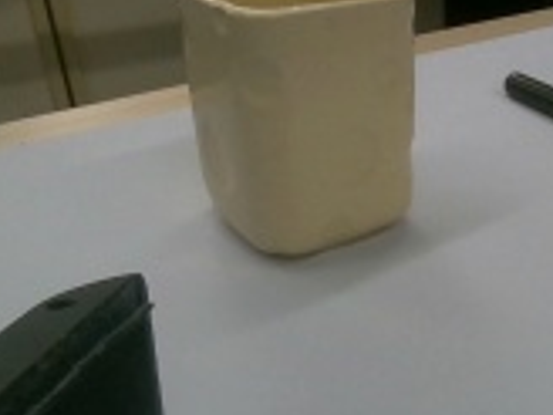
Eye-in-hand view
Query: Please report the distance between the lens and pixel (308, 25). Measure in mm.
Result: ~276 millimetres.
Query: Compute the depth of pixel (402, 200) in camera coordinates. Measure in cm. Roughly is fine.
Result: ~33 centimetres.
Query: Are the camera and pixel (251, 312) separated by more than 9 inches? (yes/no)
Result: Yes.
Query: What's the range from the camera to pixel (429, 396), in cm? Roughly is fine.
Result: ~24 centimetres.
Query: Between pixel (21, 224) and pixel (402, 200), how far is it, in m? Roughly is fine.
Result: ~0.18 metres.
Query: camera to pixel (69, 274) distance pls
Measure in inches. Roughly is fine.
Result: ~13 inches.
